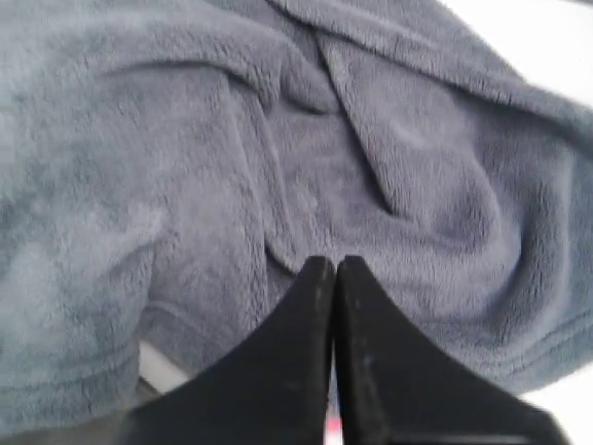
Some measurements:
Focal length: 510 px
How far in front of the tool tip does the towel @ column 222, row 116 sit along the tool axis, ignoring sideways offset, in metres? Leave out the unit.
0.124
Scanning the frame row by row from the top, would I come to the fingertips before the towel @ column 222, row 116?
no
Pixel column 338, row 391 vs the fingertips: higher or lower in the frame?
lower
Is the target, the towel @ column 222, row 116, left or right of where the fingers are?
left
